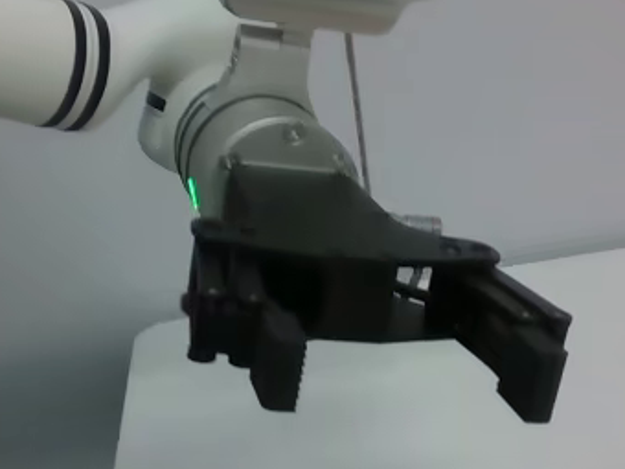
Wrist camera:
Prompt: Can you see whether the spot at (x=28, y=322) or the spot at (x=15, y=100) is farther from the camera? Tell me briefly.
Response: The farther one is the spot at (x=28, y=322).

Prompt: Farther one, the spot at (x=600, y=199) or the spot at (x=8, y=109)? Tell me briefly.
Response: It's the spot at (x=600, y=199).

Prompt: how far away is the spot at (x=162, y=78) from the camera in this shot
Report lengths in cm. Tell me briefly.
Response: It's about 52.7 cm away.

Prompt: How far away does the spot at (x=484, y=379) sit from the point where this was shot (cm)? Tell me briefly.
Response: That's 68.6 cm.

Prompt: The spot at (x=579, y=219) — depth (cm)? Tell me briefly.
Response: Maybe 86.0 cm.

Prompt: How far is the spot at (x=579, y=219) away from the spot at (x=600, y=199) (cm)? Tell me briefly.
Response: 2.1 cm

